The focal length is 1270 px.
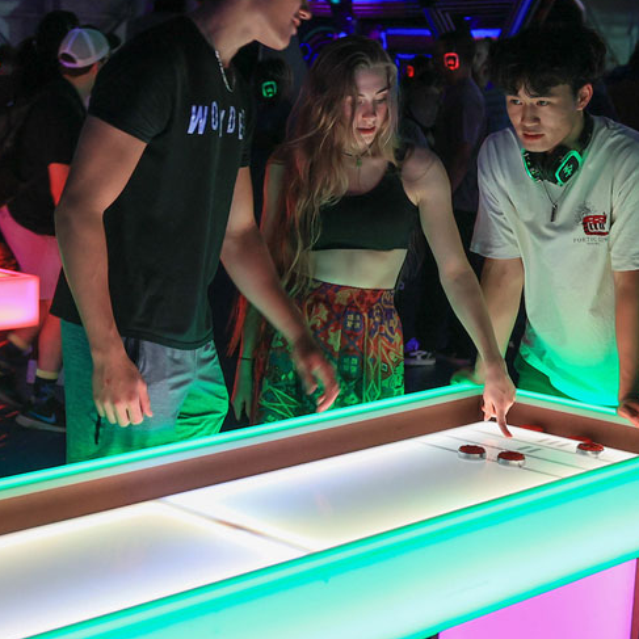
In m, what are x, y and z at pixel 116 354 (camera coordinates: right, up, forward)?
(-0.31, -0.05, 1.97)

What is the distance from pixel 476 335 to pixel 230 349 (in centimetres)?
59

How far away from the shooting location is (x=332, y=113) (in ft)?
8.98

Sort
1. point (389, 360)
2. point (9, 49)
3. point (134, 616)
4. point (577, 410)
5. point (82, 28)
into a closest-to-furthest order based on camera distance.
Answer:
point (134, 616), point (577, 410), point (389, 360), point (82, 28), point (9, 49)

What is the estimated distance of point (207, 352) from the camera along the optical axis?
2254mm

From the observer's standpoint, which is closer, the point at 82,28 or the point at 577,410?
the point at 577,410

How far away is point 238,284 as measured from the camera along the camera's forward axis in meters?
2.51

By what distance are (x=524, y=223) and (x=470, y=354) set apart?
3.45 meters

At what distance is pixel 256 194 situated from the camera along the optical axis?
21.4 ft

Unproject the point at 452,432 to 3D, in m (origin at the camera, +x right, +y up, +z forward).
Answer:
(0.25, -0.21, 2.38)

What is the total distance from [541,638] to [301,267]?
3.03 ft

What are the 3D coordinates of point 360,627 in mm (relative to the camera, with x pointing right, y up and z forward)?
(48, -365, 1532)

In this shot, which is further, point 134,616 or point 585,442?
point 585,442

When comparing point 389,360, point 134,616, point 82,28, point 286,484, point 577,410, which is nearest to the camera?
point 134,616

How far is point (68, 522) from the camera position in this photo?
1.76 m

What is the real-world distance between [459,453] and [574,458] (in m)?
0.19

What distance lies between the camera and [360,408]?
2.25 m

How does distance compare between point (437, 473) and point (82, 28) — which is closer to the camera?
point (437, 473)

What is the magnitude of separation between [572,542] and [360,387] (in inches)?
40.6

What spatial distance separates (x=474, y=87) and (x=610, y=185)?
3384 millimetres

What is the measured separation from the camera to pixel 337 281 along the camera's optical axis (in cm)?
280

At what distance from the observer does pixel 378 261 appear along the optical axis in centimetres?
282

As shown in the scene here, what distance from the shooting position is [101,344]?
196 cm
